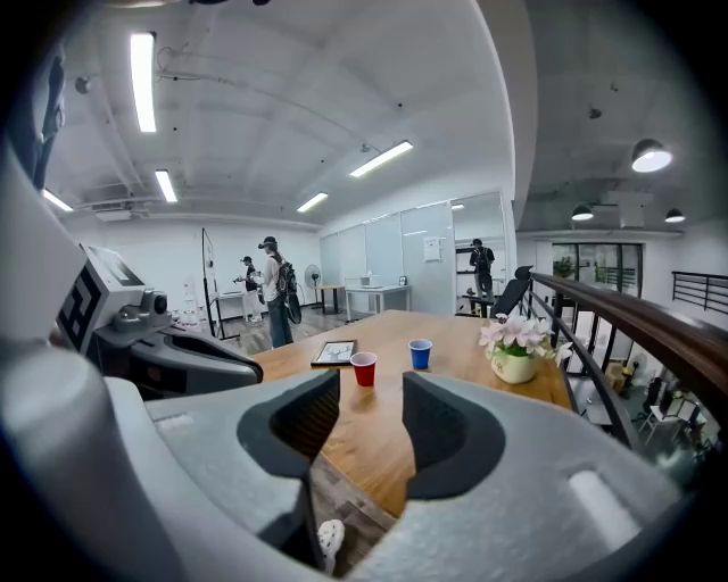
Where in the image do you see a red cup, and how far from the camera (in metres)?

(x=364, y=367), 0.4 m

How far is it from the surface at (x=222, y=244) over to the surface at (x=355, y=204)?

3.9 m.

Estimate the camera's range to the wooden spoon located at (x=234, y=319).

No wooden spoon in view, so I can't say.

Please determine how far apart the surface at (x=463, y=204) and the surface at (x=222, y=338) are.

5.4 m.

